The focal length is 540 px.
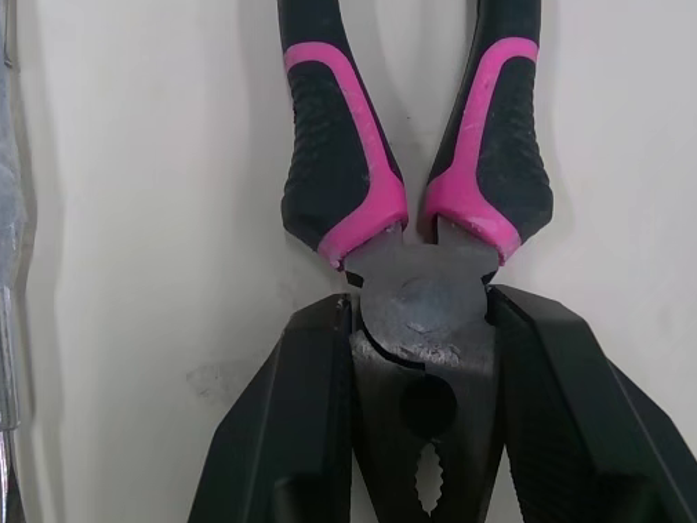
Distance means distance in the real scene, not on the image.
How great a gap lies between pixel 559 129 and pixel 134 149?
9.0 centimetres

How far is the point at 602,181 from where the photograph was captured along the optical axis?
0.357 ft

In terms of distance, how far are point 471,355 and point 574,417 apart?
0.071 ft

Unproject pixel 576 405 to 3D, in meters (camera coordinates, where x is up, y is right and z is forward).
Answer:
(-0.017, 0.026, 0.062)

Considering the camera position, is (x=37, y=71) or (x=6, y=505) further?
(x=37, y=71)

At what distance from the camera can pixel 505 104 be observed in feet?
0.32

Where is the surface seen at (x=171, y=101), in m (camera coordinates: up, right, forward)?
(0.035, -0.039, 0.120)

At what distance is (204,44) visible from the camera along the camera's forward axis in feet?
0.41

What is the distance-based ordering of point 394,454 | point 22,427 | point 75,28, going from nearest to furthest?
1. point 394,454
2. point 22,427
3. point 75,28

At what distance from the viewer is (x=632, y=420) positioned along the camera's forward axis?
61mm

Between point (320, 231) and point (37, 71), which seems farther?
point (37, 71)

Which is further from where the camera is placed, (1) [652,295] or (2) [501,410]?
(1) [652,295]

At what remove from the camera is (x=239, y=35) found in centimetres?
12.4

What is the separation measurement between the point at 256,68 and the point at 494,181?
2.44 inches

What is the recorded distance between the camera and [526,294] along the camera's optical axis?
0.286 feet

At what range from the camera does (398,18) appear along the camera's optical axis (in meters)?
0.12

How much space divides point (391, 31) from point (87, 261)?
80 mm

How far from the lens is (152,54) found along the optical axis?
124mm

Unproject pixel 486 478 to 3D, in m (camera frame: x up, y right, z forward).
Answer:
(-0.032, 0.020, 0.079)

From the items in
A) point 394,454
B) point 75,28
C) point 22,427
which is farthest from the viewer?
point 75,28

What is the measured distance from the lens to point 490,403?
3.11 inches

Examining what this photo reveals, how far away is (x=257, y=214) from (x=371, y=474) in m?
0.06

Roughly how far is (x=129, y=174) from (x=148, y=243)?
16 mm
